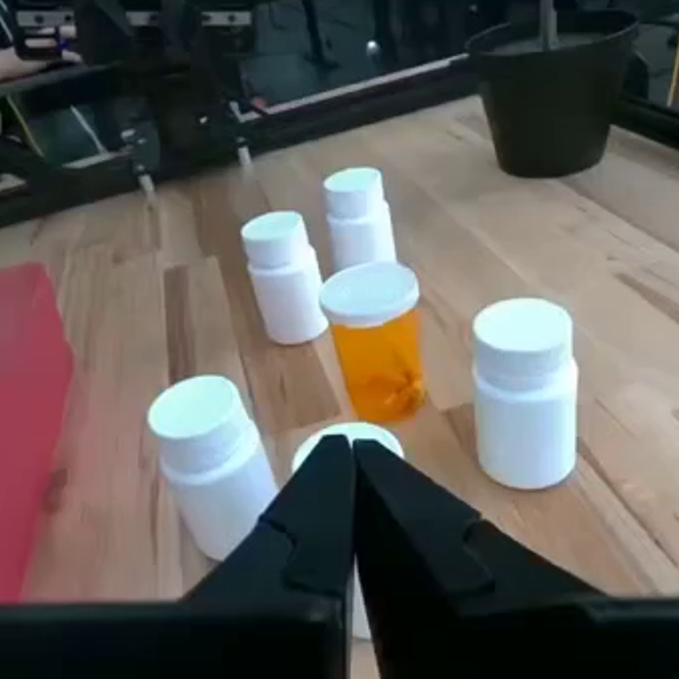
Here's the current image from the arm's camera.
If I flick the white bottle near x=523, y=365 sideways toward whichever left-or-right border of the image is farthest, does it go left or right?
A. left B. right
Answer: A
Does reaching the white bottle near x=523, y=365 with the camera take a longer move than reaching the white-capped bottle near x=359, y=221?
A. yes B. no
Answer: B
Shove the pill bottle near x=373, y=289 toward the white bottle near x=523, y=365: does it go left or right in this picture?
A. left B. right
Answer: B
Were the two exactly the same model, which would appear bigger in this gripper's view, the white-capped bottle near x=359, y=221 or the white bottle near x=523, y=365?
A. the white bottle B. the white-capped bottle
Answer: A
